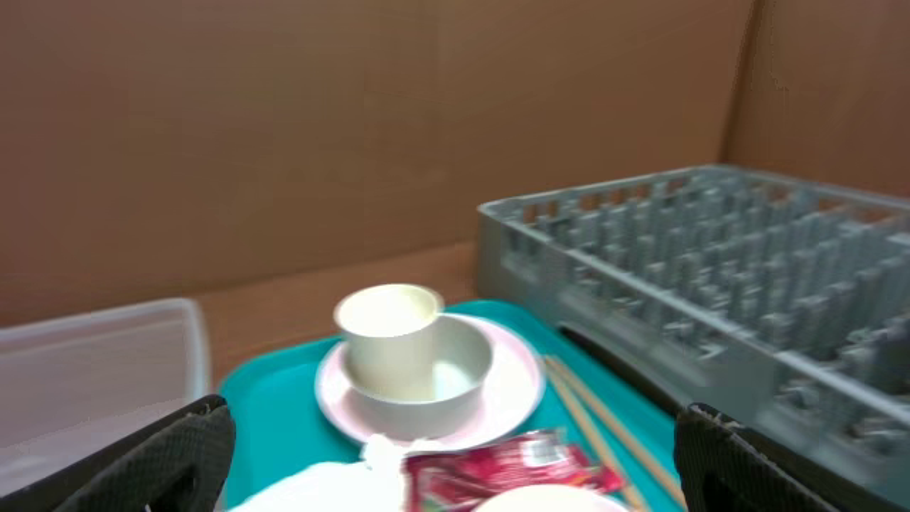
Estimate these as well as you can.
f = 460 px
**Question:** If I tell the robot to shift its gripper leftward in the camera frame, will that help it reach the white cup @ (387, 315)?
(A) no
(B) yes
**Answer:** B

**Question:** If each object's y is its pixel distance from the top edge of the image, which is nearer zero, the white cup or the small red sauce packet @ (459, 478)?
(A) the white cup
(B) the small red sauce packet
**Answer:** A

